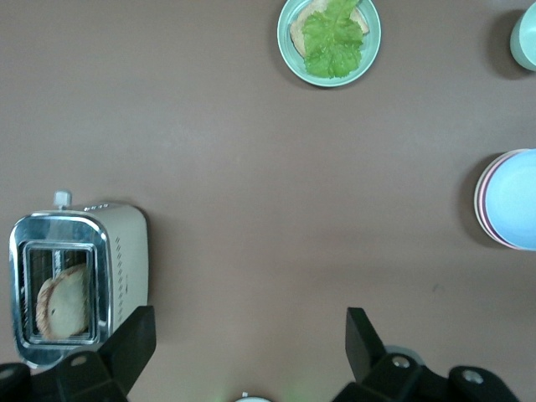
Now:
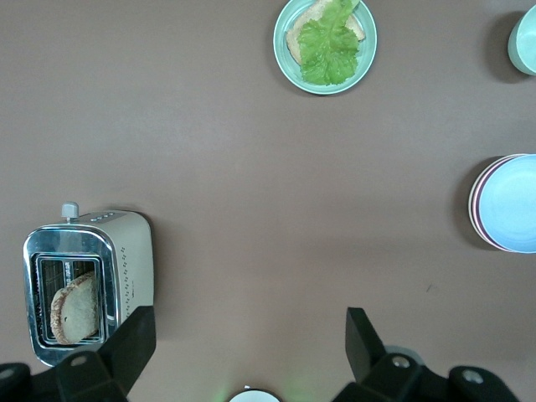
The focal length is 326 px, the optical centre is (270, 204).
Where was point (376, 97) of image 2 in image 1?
[380, 91]
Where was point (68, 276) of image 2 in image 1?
[57, 267]
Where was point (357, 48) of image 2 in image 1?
[361, 40]
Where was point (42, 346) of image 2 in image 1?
[26, 344]
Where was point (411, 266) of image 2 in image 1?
[416, 265]
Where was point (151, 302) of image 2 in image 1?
[145, 300]
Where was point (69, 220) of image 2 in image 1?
[62, 208]
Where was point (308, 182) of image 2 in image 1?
[311, 176]
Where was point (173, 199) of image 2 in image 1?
[171, 193]
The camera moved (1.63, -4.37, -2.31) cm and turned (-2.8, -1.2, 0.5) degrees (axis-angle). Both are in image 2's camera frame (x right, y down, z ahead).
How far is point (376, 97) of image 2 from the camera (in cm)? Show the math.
In image 1: (380, 91)
Lens distortion: small
Corrected for the turn = (380, 91) rotated by (2.8, 1.2, -0.5) degrees = (389, 71)
Shift in y = 71 - 97 = -26 px
Pixels from centre = 71 - 204 = -133 px
Depth = (focal length × move down - pixels from centre × move ahead) / shift = (326 × (-4.37) - (-133) × (-2.31)) / (-26) = (-1424.62 - 307.23) / (-26) = -1731.85 / (-26) = 66.6 cm
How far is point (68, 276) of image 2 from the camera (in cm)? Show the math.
In image 1: (57, 267)
Lens distortion: small
Corrected for the turn = (57, 267) rotated by (2.8, 1.2, -0.5) degrees = (69, 252)
Shift in y = 252 - 276 = -24 px
Pixels from centre = 252 - 204 = 48 px
Depth = (focal length × move down - pixels from centre × move ahead) / shift = (326 × (-4.37) - 48 × (-2.31)) / (-24) = (-1424.62 - (-110.88)) / (-24) = -1313.74 / (-24) = 54.7 cm
